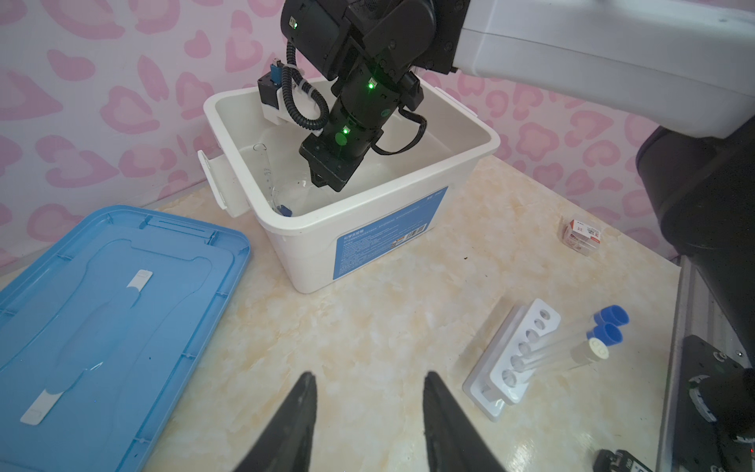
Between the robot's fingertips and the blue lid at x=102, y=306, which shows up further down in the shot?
The robot's fingertips.
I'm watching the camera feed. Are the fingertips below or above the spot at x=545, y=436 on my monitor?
Above.
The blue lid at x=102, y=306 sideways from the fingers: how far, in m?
Left 0.322 m.
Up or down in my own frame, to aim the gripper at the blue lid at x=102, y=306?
Down.
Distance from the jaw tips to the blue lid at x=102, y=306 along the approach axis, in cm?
19.6 cm.
